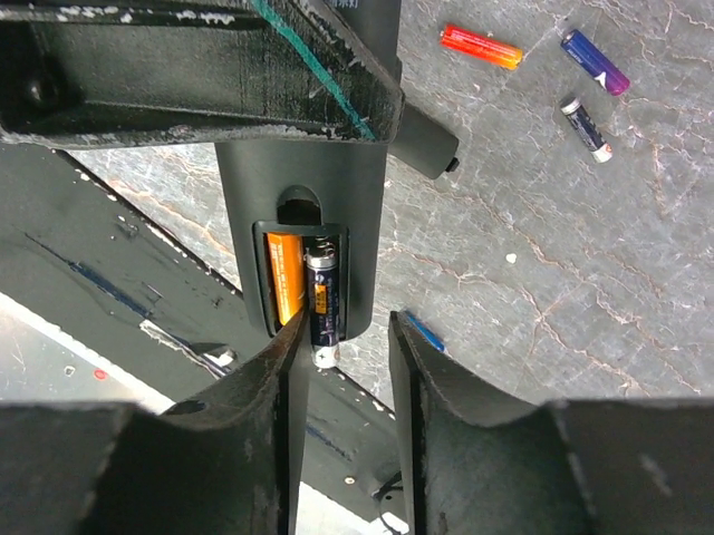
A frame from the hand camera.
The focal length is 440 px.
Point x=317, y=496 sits 40.3 centimetres from the camera.
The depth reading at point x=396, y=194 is 26.9 centimetres.
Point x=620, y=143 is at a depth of 25.4 centimetres.
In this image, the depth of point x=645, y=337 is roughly 32.1 centimetres.
